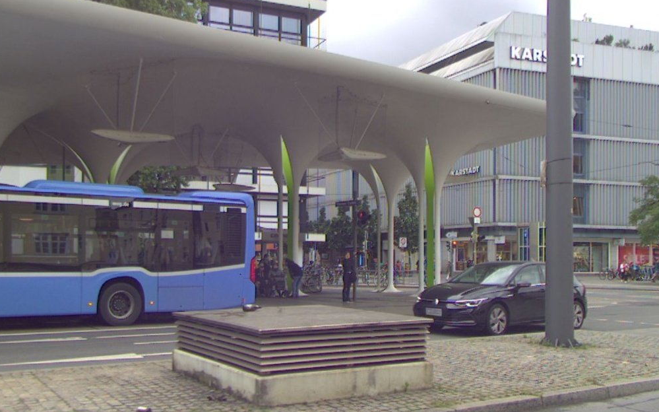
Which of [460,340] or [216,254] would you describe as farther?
[216,254]

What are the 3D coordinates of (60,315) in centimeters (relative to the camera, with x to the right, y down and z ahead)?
(-638, 248, 1476)

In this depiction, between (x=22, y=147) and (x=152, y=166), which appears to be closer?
(x=22, y=147)

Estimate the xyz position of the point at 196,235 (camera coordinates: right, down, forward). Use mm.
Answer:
(-3288, 687, 15718)

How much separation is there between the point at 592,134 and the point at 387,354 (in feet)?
202

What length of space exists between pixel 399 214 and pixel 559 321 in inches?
2015

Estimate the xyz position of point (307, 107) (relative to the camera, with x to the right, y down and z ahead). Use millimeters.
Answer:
(-865, -3504, 24485)

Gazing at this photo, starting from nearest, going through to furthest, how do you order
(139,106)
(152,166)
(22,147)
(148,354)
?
(148,354), (139,106), (22,147), (152,166)

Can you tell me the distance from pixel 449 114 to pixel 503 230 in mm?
39081

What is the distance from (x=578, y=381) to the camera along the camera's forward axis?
22.9 feet

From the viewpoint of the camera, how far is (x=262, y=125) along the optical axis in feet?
83.4

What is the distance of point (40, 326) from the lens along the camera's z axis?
1228 centimetres

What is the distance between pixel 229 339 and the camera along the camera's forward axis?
614 centimetres

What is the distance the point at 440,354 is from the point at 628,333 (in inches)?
193

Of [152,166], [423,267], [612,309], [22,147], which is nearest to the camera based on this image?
[612,309]

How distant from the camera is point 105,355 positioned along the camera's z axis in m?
8.34

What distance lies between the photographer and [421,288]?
2670 centimetres

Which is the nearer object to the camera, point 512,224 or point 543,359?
point 543,359

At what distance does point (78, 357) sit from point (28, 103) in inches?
503

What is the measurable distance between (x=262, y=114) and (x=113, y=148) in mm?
5791

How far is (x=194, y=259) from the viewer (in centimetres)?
1513

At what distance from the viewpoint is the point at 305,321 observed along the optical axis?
582 centimetres

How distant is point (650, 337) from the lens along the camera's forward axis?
1106 centimetres
